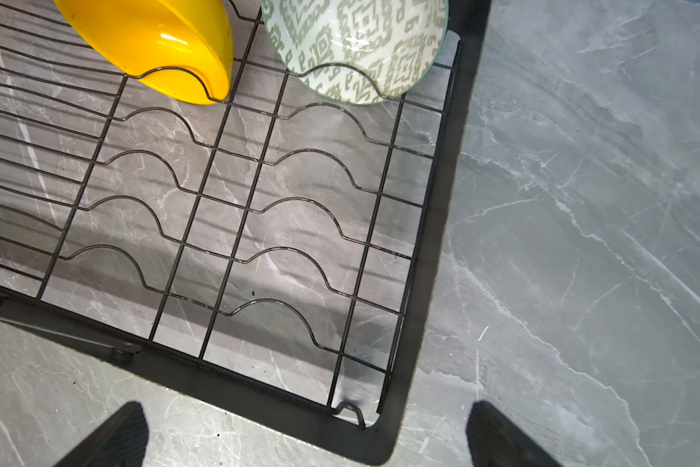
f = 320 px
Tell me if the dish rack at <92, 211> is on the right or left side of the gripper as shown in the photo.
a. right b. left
b. left
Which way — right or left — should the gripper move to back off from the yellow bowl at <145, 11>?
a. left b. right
b. right
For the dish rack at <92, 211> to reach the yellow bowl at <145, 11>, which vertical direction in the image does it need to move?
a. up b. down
a. up
